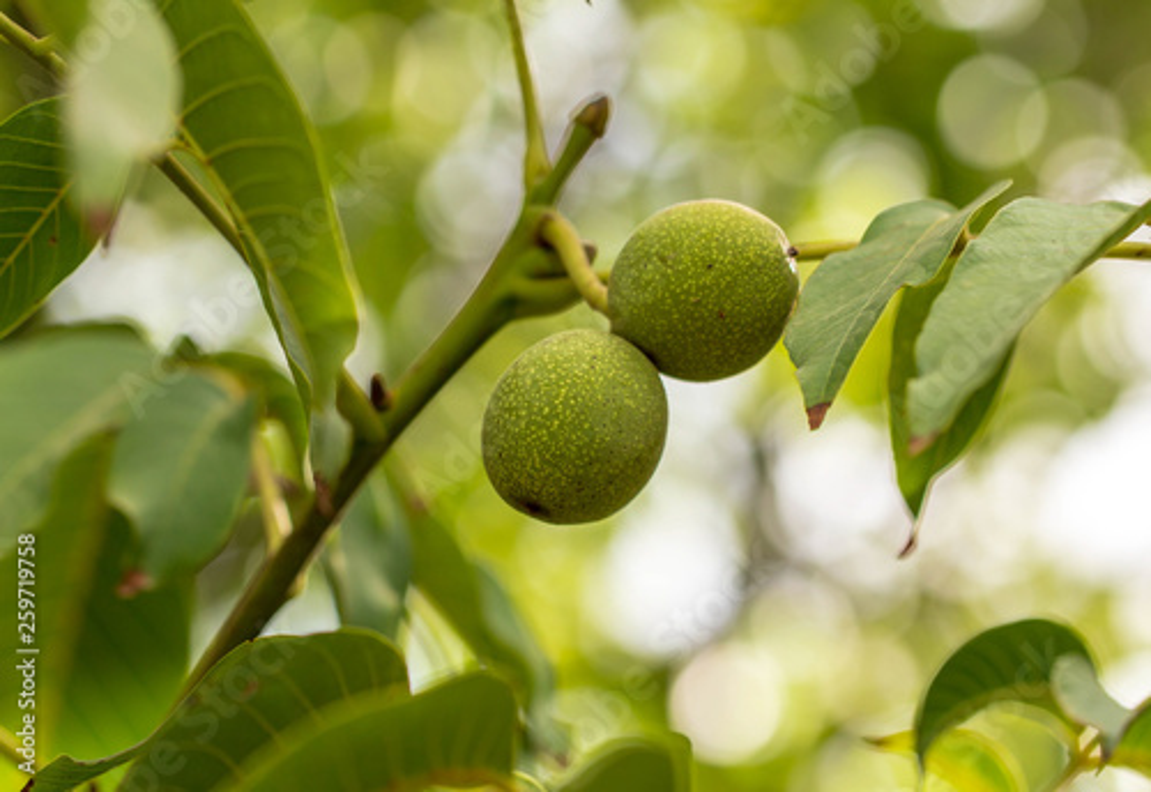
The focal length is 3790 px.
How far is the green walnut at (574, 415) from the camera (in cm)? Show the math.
Edges: (574, 329), (574, 525)
Physical span ≈ 4.2 cm
Apparent span = 525 - 329 = 196 px
Depth = focal length × physical span / apparent span = 3790 × 4.2 / 196 = 81.2 cm
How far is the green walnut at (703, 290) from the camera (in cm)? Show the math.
Edges: (607, 287), (799, 287)
Physical span ≈ 4.2 cm
Apparent span = 799 - 607 = 192 px
Depth = focal length × physical span / apparent span = 3790 × 4.2 / 192 = 82.9 cm
